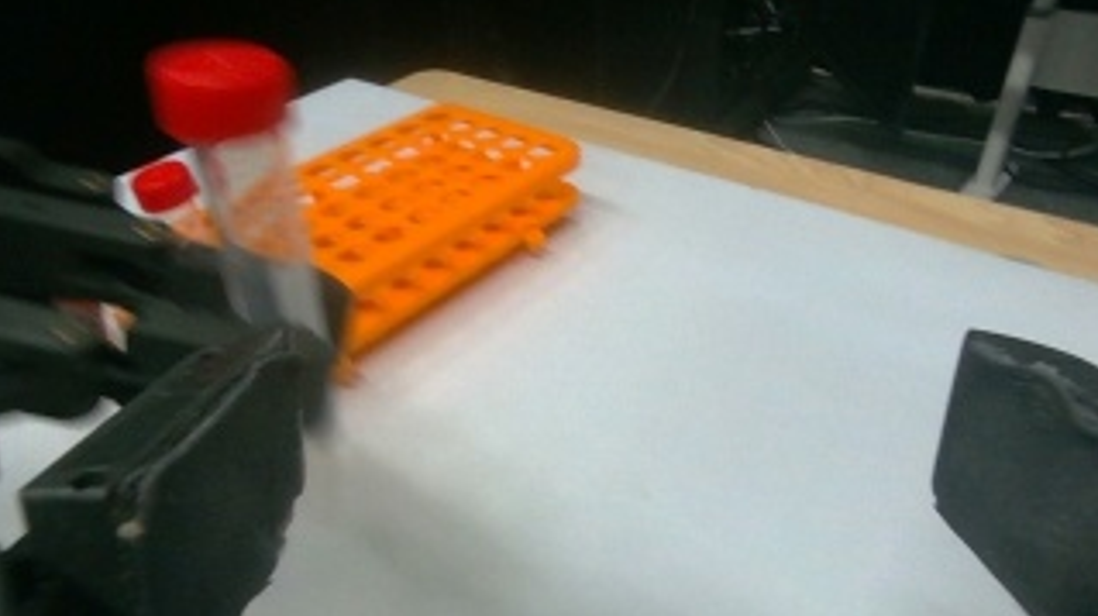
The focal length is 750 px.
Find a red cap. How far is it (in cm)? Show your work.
Pixel: (222, 80)
Opposite edges: (153, 92), (290, 92)
Span in pixels = 290 − 153 = 137 px
Real span ≈ 2.1 cm
Depth = focal length × real span / span in pixels = 750 × 2.1 / 137 = 11.5 cm
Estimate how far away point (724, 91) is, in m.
1.764
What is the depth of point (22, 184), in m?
0.166
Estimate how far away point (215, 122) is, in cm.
11.7
